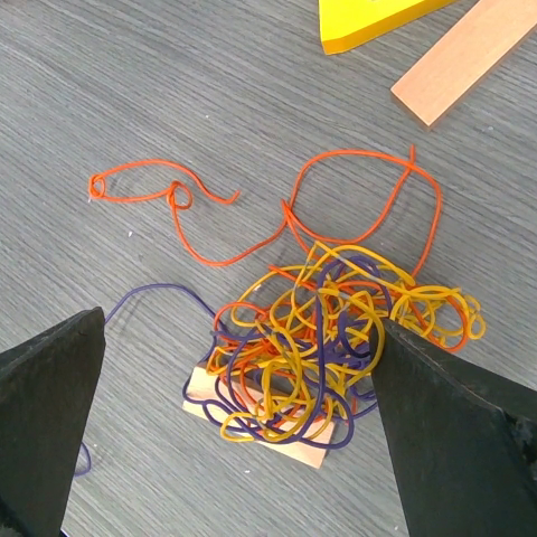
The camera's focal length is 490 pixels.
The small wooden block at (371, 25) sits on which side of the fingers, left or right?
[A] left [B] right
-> B
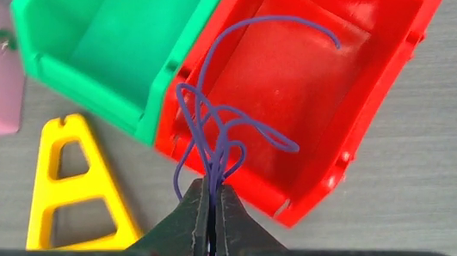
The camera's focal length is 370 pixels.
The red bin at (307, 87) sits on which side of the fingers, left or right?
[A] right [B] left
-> A
